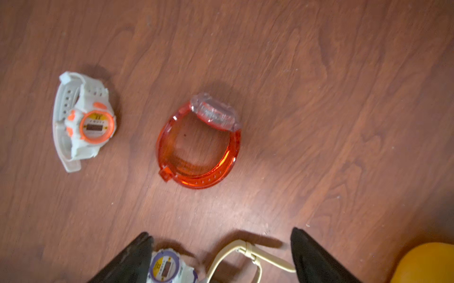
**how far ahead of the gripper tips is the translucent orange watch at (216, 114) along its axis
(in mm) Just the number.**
52

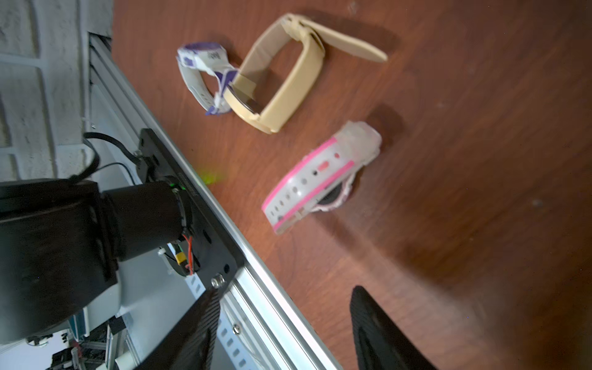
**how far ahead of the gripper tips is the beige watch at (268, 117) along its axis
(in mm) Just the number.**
59

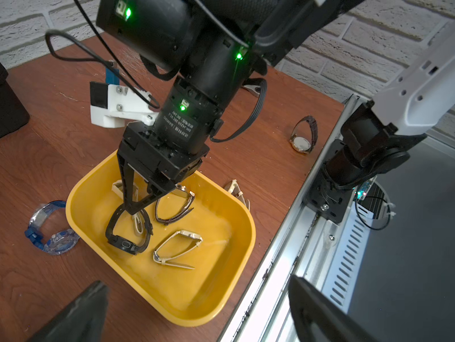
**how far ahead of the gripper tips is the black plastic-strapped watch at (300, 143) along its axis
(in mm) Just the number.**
346

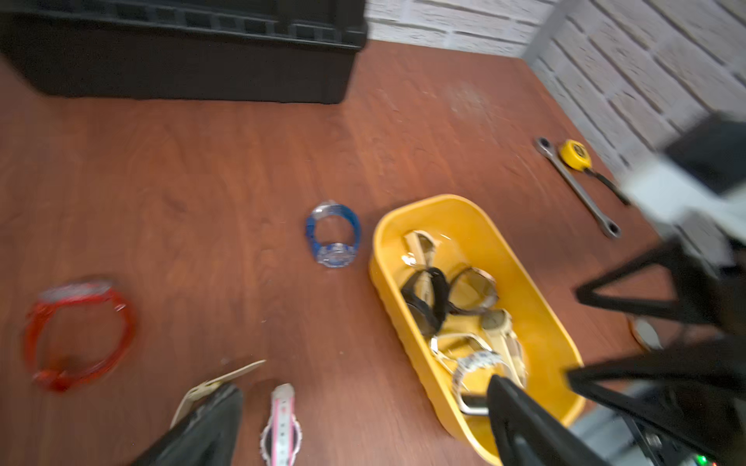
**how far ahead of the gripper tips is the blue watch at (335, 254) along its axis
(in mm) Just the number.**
189

